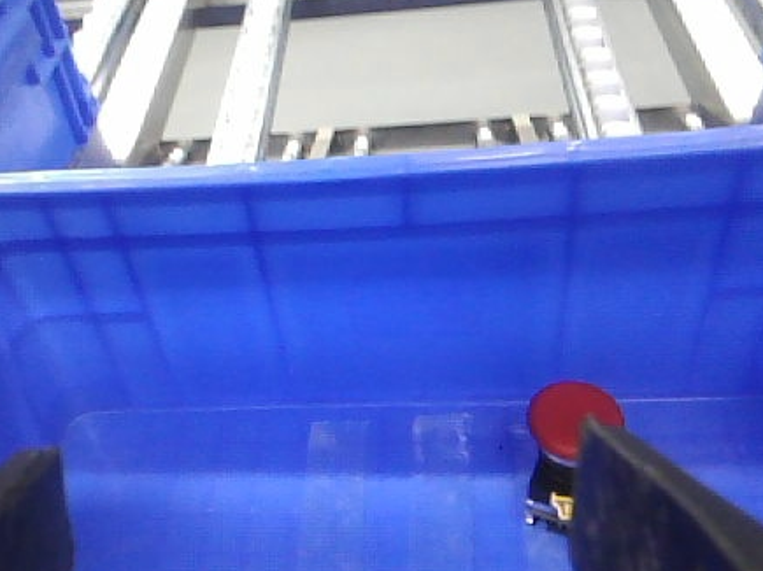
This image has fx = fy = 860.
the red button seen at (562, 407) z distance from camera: 36.8 cm
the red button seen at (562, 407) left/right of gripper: right
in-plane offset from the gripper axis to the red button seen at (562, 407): right by 10.6 cm, down by 11.4 cm
